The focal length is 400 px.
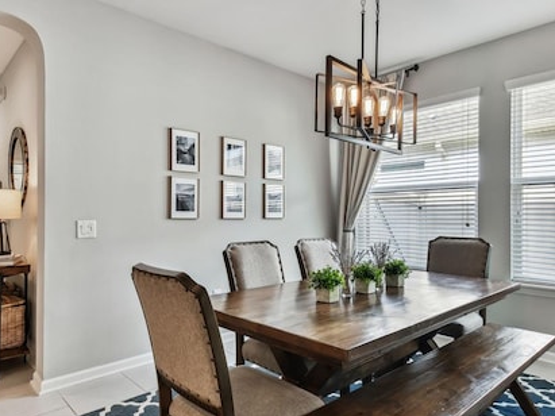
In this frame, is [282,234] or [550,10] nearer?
[550,10]

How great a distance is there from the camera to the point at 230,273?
8.41ft

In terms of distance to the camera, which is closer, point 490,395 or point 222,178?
point 490,395

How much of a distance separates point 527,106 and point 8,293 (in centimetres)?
458

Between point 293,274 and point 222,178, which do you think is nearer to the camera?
point 222,178

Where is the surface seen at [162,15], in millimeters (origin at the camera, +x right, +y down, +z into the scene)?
(-886, -1473, 2988)

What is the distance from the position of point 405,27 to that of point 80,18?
2507 millimetres

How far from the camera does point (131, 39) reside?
9.67 feet

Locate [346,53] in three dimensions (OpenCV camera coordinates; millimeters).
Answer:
(628, -1447, 3807)

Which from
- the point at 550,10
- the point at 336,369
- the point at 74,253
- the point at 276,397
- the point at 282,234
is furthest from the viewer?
the point at 282,234

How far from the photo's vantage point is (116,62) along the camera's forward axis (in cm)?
285

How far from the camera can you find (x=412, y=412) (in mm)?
1523

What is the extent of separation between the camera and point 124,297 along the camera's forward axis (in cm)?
290

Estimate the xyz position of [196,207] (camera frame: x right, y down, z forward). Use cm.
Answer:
(-70, -1, 334)

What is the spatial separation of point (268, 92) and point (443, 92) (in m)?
1.68

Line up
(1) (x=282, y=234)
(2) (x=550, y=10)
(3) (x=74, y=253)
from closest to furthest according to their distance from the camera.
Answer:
(3) (x=74, y=253)
(2) (x=550, y=10)
(1) (x=282, y=234)

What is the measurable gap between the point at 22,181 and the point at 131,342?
1627 millimetres

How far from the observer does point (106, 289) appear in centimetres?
279

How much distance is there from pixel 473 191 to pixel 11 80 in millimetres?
4423

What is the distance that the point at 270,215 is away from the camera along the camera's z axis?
4.01 meters

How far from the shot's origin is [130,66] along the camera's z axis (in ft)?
9.63

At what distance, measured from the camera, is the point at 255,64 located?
12.8 feet

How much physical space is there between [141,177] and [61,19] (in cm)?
119
